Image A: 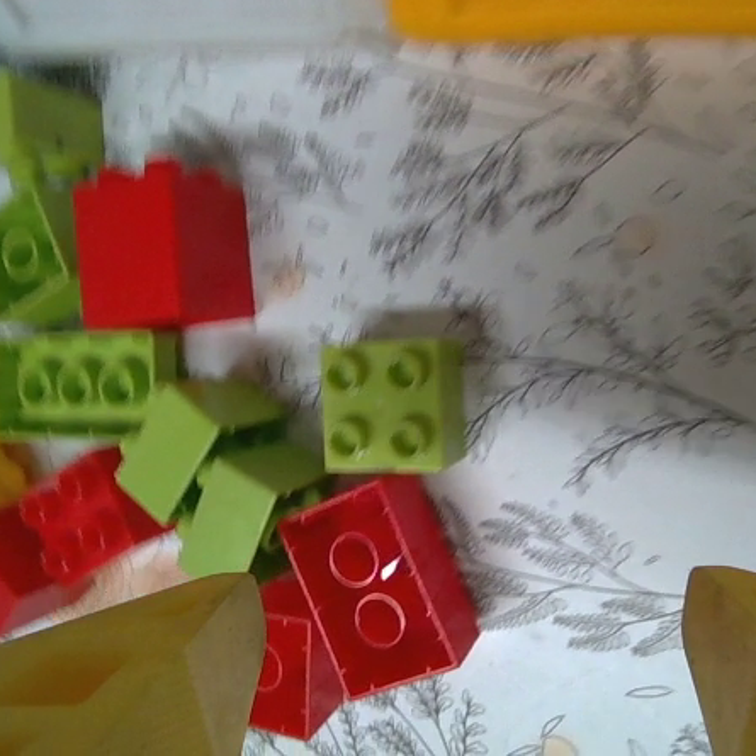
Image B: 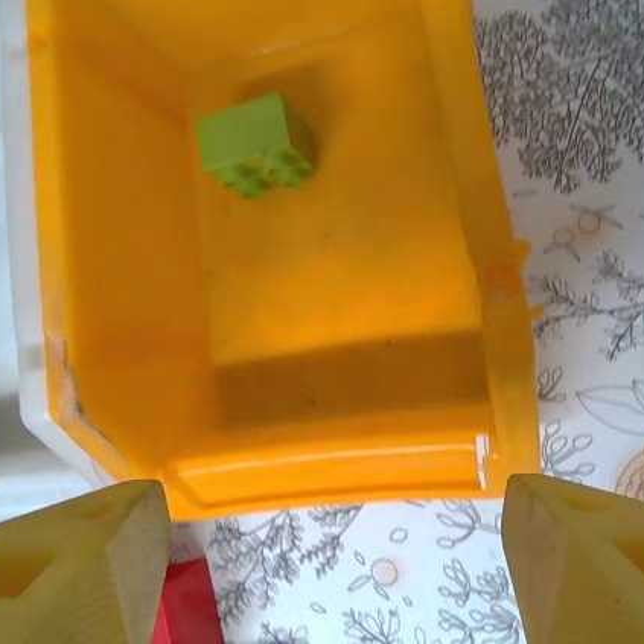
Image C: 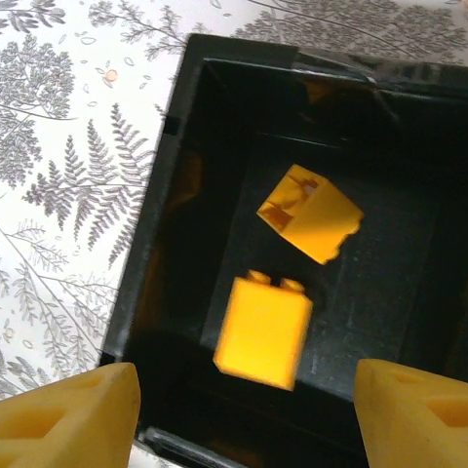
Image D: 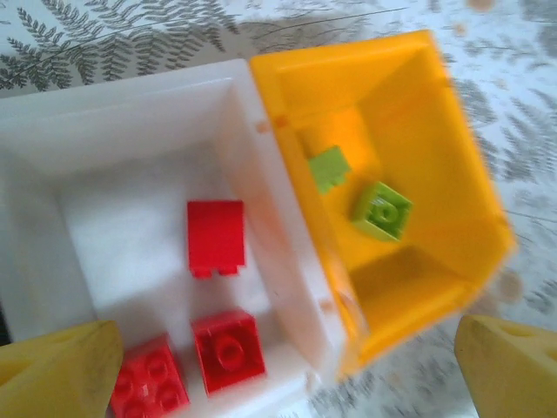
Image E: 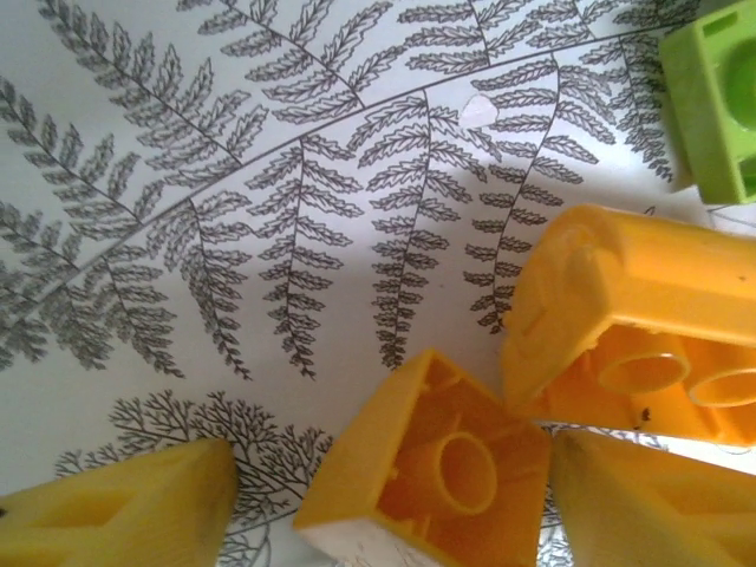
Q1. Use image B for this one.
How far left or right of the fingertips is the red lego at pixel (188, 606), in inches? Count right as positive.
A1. -1.9

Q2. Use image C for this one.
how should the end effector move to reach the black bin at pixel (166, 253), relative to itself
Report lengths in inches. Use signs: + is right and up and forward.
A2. (-1.2, 0.1, 2.4)

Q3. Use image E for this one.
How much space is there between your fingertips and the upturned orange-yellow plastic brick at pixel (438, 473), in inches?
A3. 1.0

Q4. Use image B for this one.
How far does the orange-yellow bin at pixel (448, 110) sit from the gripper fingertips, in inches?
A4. 3.5

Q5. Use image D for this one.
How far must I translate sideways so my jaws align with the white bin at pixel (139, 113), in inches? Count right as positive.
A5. -2.7

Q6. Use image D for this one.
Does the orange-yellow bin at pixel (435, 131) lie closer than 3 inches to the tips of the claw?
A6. No

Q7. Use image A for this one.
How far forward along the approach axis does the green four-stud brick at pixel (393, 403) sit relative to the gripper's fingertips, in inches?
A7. 2.7

